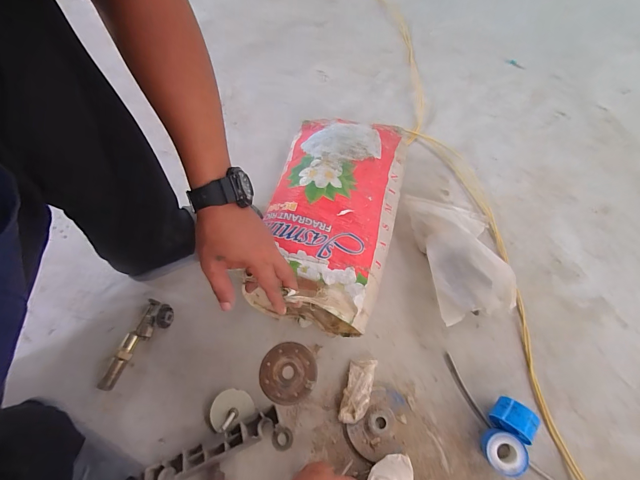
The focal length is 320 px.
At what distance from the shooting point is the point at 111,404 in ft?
1.693

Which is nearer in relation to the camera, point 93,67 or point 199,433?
point 93,67

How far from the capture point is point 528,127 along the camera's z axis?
0.712 m

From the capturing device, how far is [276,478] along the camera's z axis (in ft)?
1.519

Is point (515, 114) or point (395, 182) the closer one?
point (395, 182)

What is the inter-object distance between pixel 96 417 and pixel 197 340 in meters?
0.186

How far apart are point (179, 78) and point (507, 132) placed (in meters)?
0.687

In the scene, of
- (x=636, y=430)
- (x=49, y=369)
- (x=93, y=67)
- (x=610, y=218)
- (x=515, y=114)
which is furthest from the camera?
(x=515, y=114)

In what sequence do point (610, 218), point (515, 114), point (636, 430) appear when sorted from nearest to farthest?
point (636, 430), point (610, 218), point (515, 114)

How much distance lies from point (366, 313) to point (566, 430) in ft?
1.117

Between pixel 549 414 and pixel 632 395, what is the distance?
136 mm

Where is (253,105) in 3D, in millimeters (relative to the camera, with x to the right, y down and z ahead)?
(-170, -343, 814)

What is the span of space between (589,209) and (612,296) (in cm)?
17.4

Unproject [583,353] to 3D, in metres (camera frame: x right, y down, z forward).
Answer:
(0.425, 0.183, 0.514)

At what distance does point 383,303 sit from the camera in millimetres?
548

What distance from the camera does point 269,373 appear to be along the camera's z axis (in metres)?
0.515

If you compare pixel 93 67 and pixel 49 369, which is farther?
pixel 49 369

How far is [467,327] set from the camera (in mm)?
534

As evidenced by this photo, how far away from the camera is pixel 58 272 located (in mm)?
638

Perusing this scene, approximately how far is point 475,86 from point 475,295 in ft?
1.864

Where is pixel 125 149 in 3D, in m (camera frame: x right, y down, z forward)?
(-0.230, -0.107, 0.376)

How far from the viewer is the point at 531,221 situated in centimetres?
61.4

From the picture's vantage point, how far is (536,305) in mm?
549
